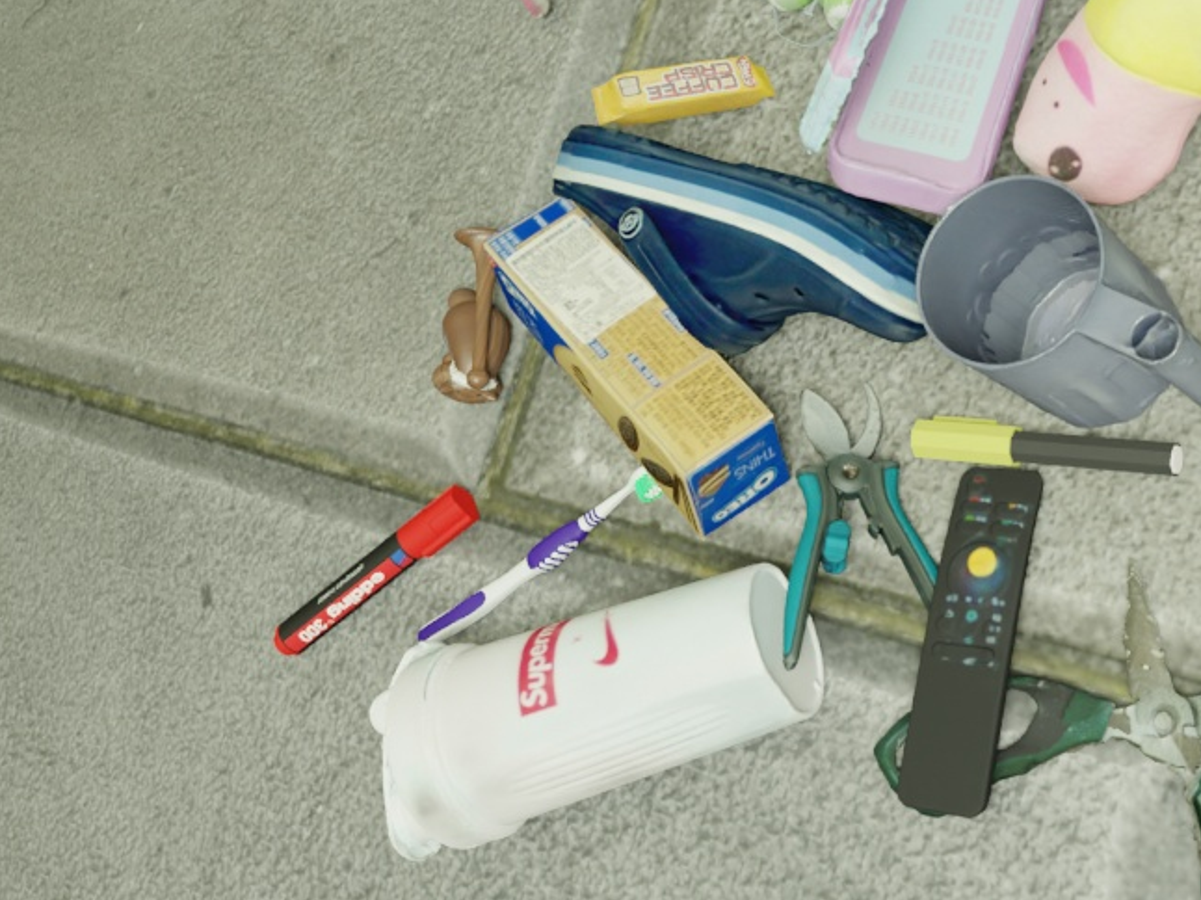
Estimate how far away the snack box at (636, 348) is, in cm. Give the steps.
Opposite edges: (519, 220), (759, 502)
Actual size across the line of sight ~ 18.9 cm
Apparent size = sqrt((759 - 519)**2 + (502 - 220)**2) = 370 px
Focal length ~ 1710 px
Distance = focal length * actual size / apparent size = 1710 * 18.9 / 370 = 87.3 cm
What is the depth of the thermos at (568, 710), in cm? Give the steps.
Opposite edges: (381, 762), (823, 656)
Actual size across the line of sight ~ 21.4 cm
Apparent size = sqrt((823 - 381)**2 + (762 - 656)**2) = 455 px
Distance = focal length * actual size / apparent size = 1710 * 21.4 / 455 = 80.4 cm
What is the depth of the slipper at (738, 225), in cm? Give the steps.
Opposite edges: (554, 194), (916, 288)
Actual size across the line of sight ~ 18.4 cm
Apparent size = sqrt((916 - 554)**2 + (288 - 194)**2) = 374 px
Distance = focal length * actual size / apparent size = 1710 * 18.4 / 374 = 84.1 cm
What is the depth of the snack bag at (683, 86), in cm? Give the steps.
Opposite edges: (593, 104), (769, 79)
Actual size across the line of sight ~ 9.6 cm
Apparent size = sqrt((769 - 593)**2 + (104 - 79)**2) = 178 px
Distance = focal length * actual size / apparent size = 1710 * 9.6 / 178 = 92.2 cm
